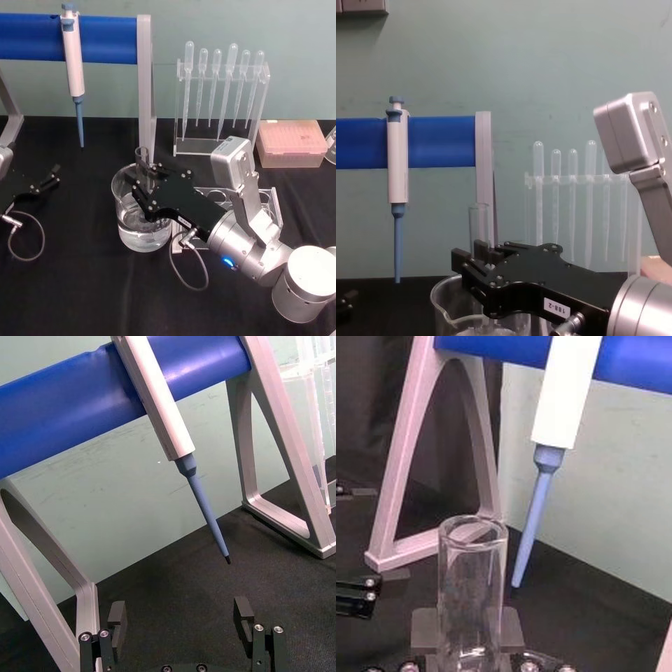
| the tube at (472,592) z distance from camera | 141 mm |
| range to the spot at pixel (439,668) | 145 mm |
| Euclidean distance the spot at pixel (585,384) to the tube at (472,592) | 233 mm |
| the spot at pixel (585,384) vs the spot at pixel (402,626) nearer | the spot at pixel (585,384) |
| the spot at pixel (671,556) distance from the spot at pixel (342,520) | 513 mm |
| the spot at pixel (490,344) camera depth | 416 mm |
